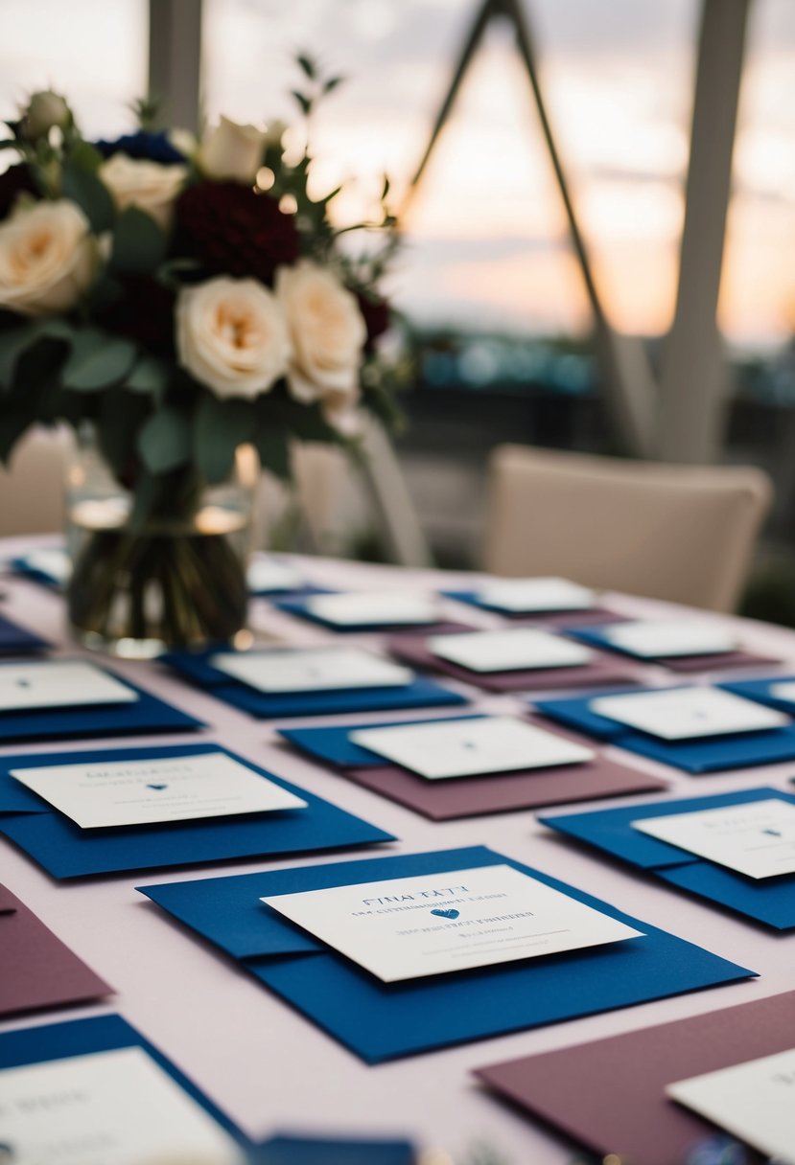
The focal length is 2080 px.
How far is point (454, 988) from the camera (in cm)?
72.5
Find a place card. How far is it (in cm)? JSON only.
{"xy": [447, 921], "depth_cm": 76.5}
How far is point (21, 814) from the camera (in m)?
0.848
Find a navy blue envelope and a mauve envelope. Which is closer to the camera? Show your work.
Navy blue envelope: pixel (438, 995), depth: about 71.9 cm
Mauve envelope: pixel (476, 788), depth: about 92.9 cm
Compare the depths: 71.9 < 92.9
Answer: navy blue envelope
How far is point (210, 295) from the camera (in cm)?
106.3
